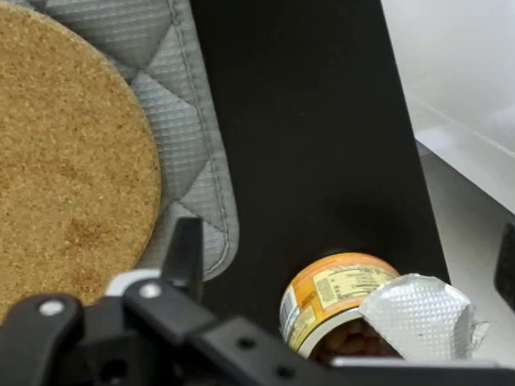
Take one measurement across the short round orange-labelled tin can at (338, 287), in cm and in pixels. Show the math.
Real span ≈ 7.3 cm
Endpoints: (281, 330), (379, 258)
Apparent span = √((379 - 281)² + (330 - 258)²) = 122 px
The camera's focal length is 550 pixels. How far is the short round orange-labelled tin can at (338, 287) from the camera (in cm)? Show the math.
Distance = focal length × real span / apparent span = 550 × 7.3 / 122 = 32.9 cm
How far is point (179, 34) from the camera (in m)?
0.274
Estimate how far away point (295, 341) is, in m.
0.299
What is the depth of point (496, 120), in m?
0.495
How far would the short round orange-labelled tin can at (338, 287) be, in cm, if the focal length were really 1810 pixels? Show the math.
Distance = focal length × real span / apparent span = 1810 × 7.3 / 122 = 108.3 cm
